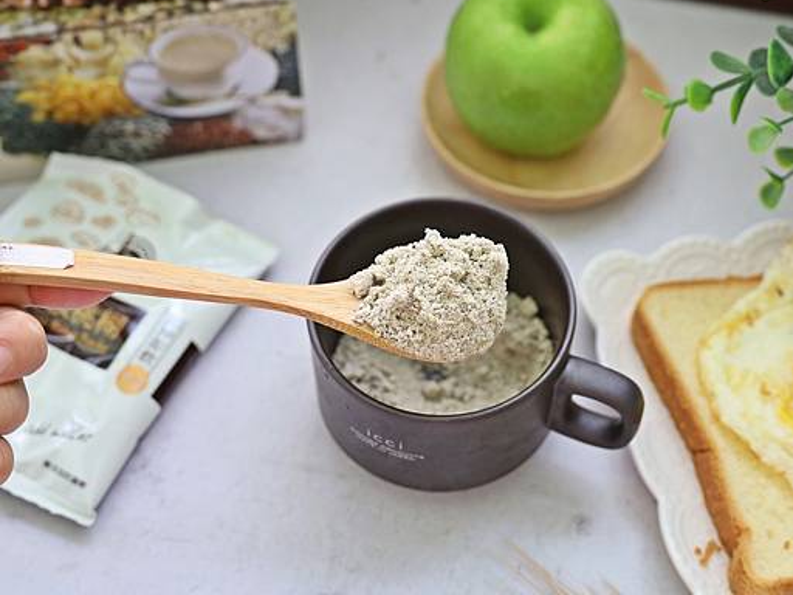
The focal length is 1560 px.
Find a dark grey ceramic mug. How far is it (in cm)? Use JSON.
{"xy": [488, 426], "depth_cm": 50.7}
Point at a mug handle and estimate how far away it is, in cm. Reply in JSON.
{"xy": [600, 392], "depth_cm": 51.3}
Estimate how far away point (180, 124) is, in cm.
61.5
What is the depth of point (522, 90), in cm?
59.7
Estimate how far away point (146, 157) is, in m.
0.627
